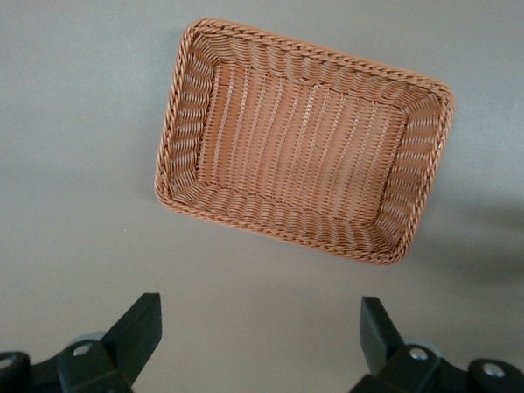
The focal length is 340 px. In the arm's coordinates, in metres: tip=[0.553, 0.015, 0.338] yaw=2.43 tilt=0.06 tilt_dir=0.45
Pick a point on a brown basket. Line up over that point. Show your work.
Brown basket: at (300, 143)
Spot straight below the gripper: (281, 197)
Error right in the picture ≈ 0.030 m
Error up in the picture ≈ 0.077 m
Picture right, in the arm's axes = (cos(yaw), sin(yaw)) = (cos(2.43), sin(2.43)) = (-0.757, 0.653)
Picture up, in the arm's axes = (-sin(yaw), cos(yaw)) = (-0.653, -0.757)
Move = error right × picture right + error up × picture up = 0.030 × (-0.757, 0.653) + 0.077 × (-0.653, -0.757) = (-0.073, -0.039) m
Target = tip + move = (0.553, 0.015) + (-0.073, -0.039) = (0.480, -0.024) m
Distance to move = √((-0.073)² + (-0.039)²) = 0.083 m
Lined up to begin with (within 0.02 m)? 0.083 ≥ 0.02, so no
